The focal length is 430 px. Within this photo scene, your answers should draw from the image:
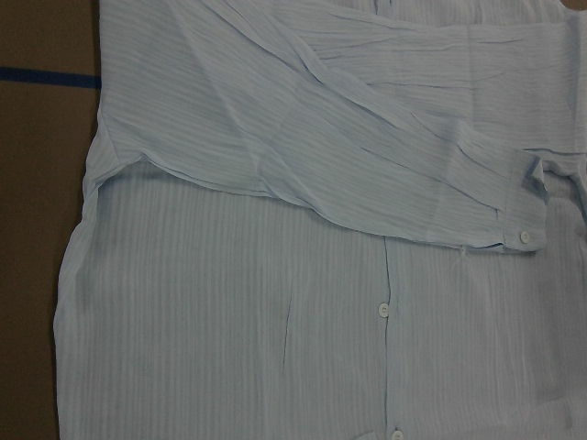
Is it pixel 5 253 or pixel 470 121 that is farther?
pixel 470 121

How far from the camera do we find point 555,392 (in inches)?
17.30

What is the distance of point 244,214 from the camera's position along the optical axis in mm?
348

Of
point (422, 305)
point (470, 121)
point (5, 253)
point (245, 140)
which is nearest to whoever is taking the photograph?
point (5, 253)

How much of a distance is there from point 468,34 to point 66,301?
1.478ft

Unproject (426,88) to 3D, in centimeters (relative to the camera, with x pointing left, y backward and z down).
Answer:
(-13.1, -42.2, -13.3)

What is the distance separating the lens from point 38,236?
0.295 m

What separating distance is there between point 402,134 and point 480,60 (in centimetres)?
13.4

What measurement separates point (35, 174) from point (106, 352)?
135 millimetres

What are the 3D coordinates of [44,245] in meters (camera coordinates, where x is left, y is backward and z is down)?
(0.173, -0.296, 0.016)

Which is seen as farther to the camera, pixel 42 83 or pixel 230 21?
pixel 230 21

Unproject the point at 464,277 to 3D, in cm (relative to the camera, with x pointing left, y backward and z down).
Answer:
(-16.6, -41.4, 5.3)

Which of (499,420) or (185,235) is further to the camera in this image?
(499,420)

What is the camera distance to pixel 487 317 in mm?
419

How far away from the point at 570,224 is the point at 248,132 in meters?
0.372

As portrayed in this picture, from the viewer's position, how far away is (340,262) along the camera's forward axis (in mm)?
371

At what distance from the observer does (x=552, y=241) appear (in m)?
0.462

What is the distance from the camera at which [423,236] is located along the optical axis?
1.315 ft

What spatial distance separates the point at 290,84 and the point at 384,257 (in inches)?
6.87

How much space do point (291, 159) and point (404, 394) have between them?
9.10 inches

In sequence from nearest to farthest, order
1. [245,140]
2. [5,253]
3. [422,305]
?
[5,253]
[245,140]
[422,305]

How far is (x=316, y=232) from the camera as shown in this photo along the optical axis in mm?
369

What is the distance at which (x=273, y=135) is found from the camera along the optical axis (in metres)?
0.363
